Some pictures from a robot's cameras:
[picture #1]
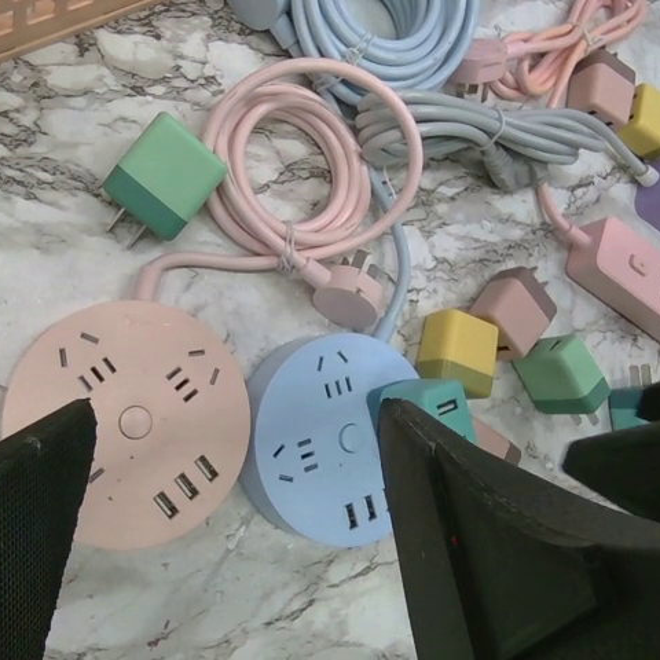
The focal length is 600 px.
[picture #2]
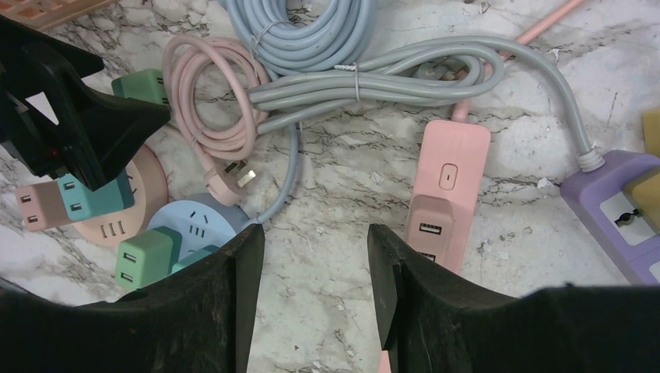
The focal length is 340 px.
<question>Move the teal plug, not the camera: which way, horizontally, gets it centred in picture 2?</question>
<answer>Right.</answer>
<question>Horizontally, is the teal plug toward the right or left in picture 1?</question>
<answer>Left.</answer>
